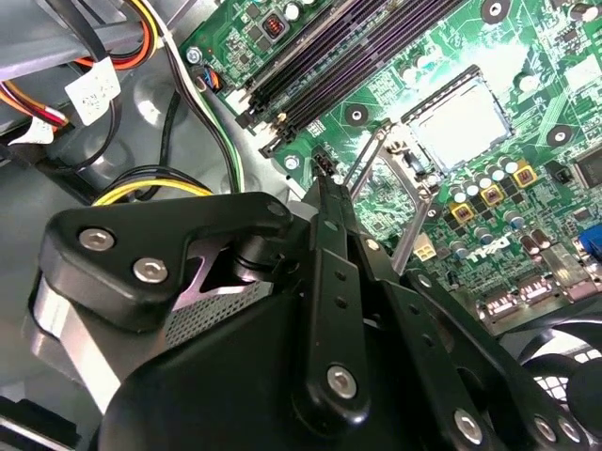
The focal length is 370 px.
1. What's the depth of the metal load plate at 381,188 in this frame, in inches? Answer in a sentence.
Seen from the camera, the metal load plate at 381,188 lies at a depth of 8.4 inches.
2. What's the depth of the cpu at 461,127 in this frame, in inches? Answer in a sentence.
Seen from the camera, the cpu at 461,127 lies at a depth of 7.3 inches.
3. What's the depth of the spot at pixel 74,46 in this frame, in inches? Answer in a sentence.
Seen from the camera, the spot at pixel 74,46 lies at a depth of 4.5 inches.
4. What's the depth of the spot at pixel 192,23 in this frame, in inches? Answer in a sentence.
Seen from the camera, the spot at pixel 192,23 lies at a depth of 7.0 inches.
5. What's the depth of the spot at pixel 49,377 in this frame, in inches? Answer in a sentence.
Seen from the camera, the spot at pixel 49,377 lies at a depth of 6.3 inches.
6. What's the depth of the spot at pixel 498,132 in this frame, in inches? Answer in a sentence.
Seen from the camera, the spot at pixel 498,132 lies at a depth of 7.3 inches.
